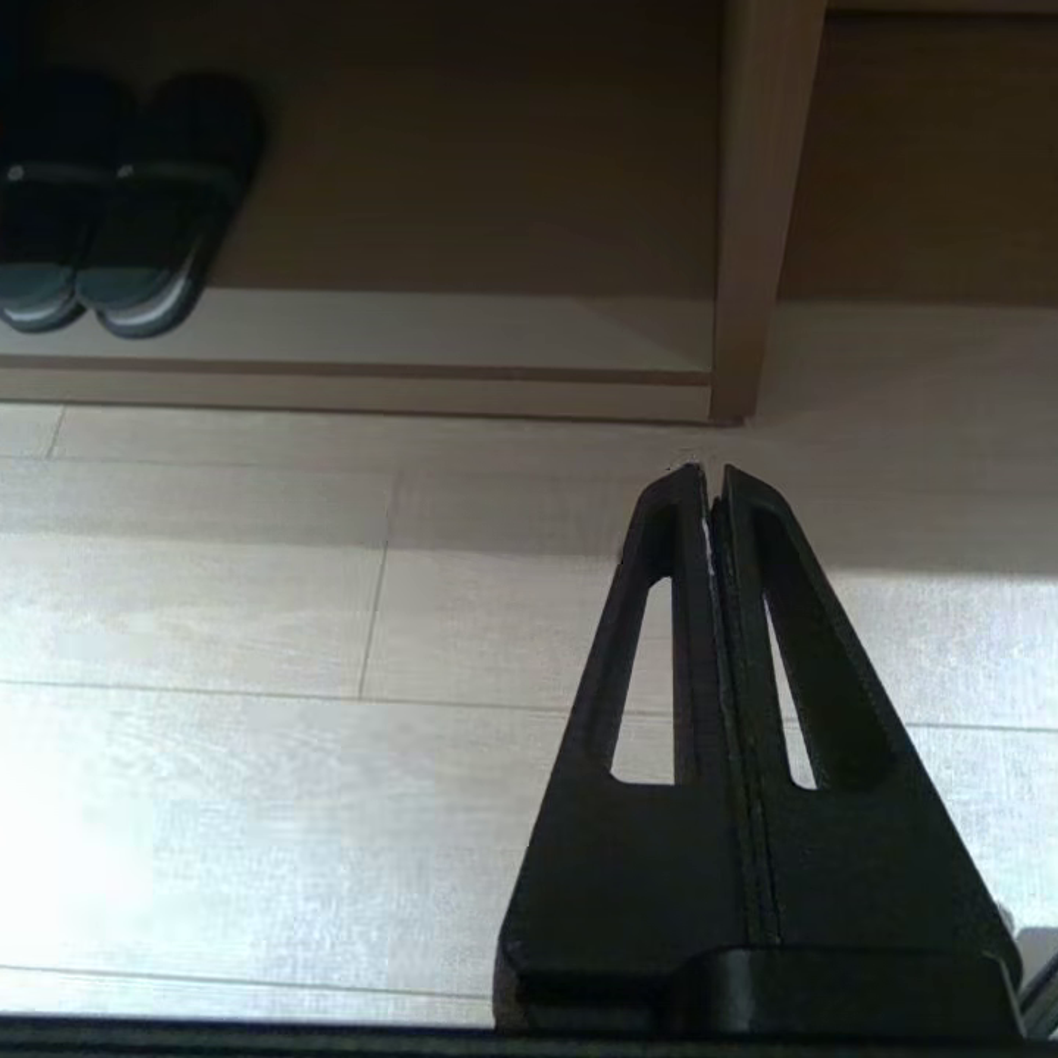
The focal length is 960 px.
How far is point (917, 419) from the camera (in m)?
0.805
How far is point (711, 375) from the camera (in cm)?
74.3
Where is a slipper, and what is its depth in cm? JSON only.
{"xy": [194, 141], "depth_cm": 81.7}
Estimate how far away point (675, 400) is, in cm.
77.9
